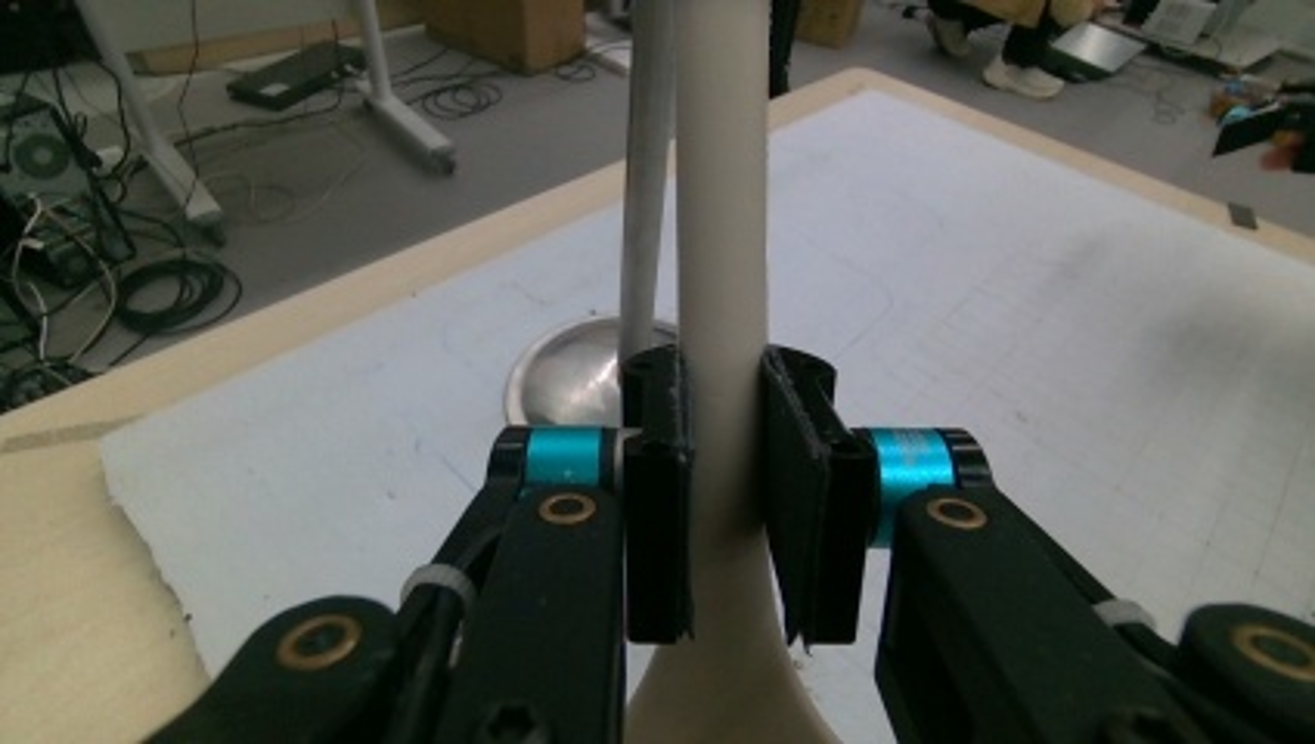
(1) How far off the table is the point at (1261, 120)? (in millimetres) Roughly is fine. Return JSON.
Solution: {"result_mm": 144}
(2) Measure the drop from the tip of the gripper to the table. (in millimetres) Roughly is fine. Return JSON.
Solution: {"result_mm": 214}
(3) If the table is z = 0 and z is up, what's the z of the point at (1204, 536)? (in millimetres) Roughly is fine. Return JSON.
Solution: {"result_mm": 0}
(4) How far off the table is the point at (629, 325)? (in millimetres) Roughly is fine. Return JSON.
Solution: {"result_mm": 59}
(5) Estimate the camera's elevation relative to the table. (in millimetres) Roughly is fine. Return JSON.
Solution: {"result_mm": 299}
